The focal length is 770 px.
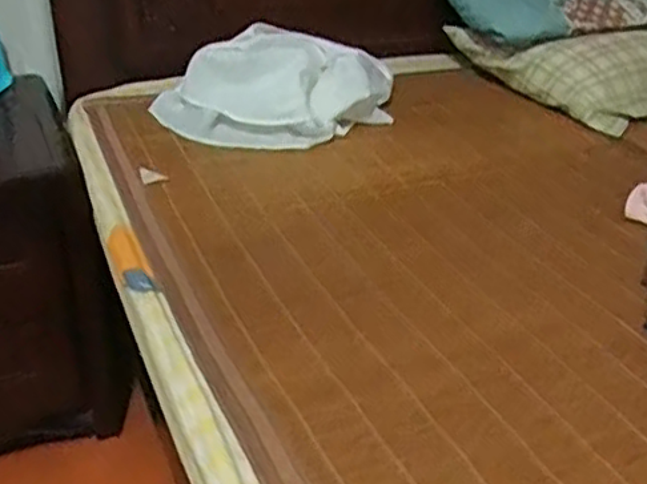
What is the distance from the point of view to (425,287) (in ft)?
2.64

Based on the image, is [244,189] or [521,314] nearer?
[521,314]

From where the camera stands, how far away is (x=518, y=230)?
903 mm

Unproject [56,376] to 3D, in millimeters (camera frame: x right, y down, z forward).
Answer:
(-396, 201, 1181)

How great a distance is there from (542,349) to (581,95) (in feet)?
1.99

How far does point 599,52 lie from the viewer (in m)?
1.22

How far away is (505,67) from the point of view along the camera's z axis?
1.31m

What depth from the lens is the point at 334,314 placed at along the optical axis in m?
0.76

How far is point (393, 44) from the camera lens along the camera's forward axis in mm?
1468

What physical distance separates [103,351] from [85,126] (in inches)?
13.27

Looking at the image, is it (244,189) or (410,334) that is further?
(244,189)

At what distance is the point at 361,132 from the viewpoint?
45.00 inches

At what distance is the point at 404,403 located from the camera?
653 mm

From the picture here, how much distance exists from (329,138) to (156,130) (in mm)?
245

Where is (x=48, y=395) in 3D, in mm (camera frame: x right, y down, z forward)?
(-412, 231, 1195)

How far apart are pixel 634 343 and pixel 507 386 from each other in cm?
14.4

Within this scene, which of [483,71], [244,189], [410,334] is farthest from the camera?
[483,71]

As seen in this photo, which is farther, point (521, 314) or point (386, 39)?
point (386, 39)

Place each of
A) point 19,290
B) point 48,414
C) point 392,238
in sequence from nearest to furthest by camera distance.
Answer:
point 392,238 < point 19,290 < point 48,414

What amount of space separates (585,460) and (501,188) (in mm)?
466

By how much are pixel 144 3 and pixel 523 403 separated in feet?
3.05

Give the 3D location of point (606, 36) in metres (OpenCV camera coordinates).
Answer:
(0.473, -0.344, 1.255)

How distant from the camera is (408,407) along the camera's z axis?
0.65 metres
